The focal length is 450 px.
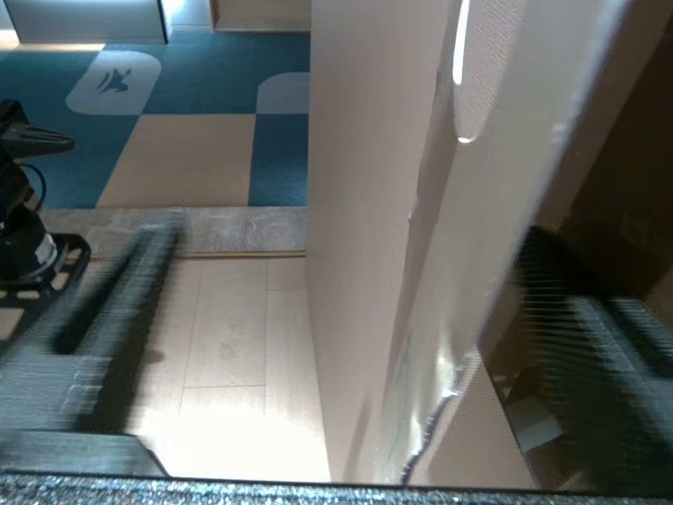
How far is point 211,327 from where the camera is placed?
1.235m

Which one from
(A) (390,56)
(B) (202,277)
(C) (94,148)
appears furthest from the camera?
(C) (94,148)

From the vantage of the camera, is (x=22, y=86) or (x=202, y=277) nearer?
(x=202, y=277)

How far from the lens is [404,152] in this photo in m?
0.312

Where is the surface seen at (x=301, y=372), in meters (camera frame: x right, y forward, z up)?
(-0.089, 1.136, -0.299)

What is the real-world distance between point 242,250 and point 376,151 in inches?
44.31

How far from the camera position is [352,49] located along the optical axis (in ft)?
1.550

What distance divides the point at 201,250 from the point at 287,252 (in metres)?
0.280

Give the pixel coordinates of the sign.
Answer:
[488, 182]

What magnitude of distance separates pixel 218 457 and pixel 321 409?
252 millimetres

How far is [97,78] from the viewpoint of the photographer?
98.30 inches

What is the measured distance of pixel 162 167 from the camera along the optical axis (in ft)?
5.968

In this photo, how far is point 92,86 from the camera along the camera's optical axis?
2.412 m

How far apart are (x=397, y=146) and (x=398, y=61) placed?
57 millimetres

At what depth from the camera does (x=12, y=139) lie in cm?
47.5

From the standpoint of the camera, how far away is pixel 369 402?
1.636 ft

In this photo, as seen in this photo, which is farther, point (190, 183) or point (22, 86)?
point (22, 86)

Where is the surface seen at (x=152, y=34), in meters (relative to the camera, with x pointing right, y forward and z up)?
(-1.195, 2.868, 1.412)
